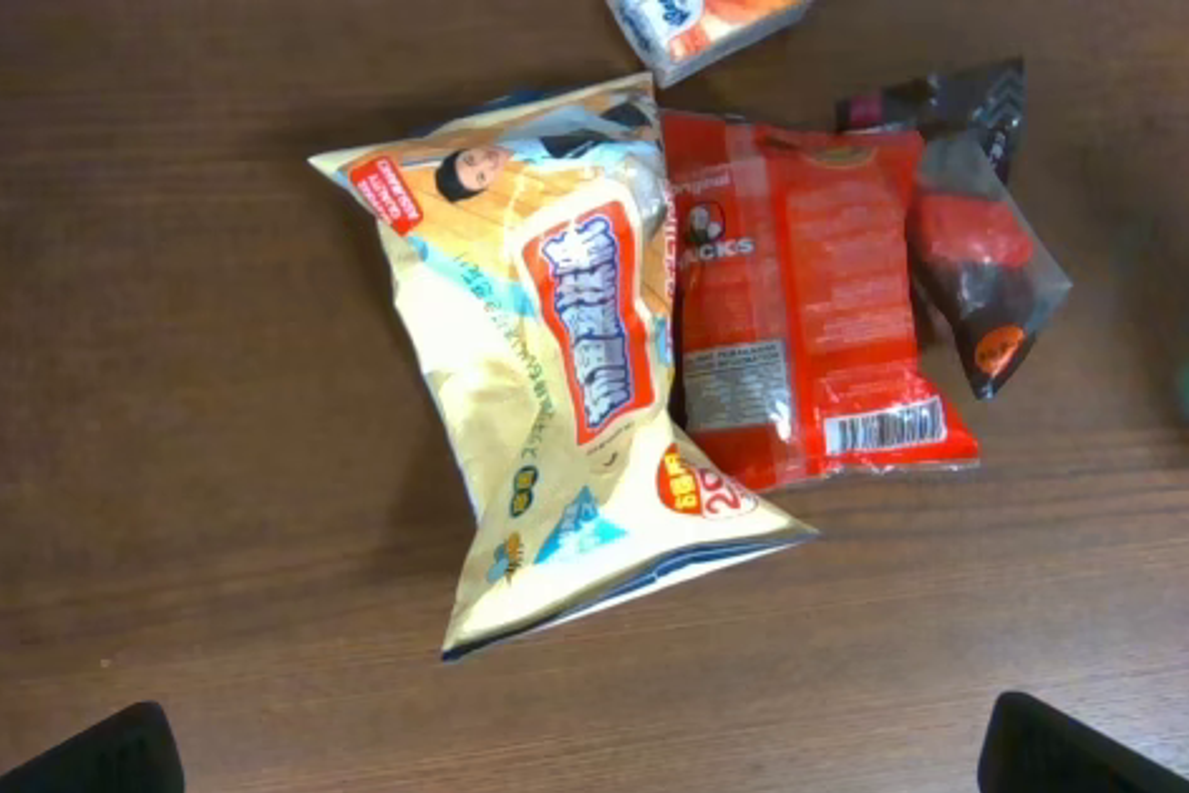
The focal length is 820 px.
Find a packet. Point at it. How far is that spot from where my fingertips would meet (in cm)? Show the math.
Where the fingertips would meet: at (579, 745), depth ~ 9.5 cm
Packet: at (996, 285), depth ~ 32.8 cm
Forward = object depth - fingertip depth = 32.8 - 9.5 = 23.3 cm
Right of the fingertips ~ 16.6 cm
Down from the fingertips ~ -10.2 cm
Straight-line distance = sqrt(forward**2 + right**2 + down**2) = sqrt(23.3**2 + 16.6**2 + (-10.2)**2) = 30.4 cm
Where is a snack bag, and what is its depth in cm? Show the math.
Location: (520, 205)
Edges: (468, 117), (629, 597)
Span in the image = sqrt((629 - 468)**2 + (597 - 117)**2) = 506 px
Actual span ~ 18.2 cm
Distance from the camera = focal length * actual span / span in the image = 820 * 18.2 / 506 = 29.5 cm
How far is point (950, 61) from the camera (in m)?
0.368
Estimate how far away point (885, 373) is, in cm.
29.3
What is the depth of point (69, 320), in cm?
31.5
